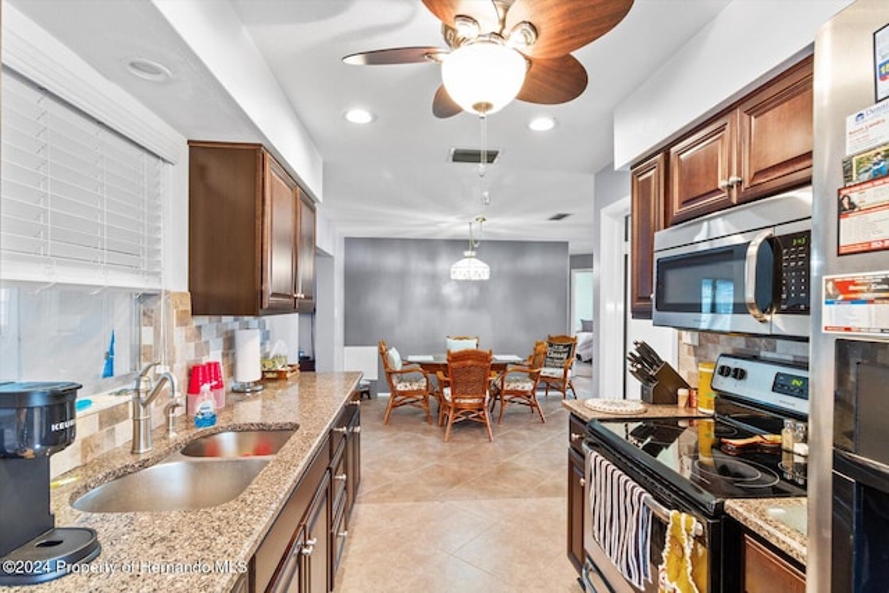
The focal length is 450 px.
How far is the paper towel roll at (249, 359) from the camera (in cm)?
258.6
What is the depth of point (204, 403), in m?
1.906
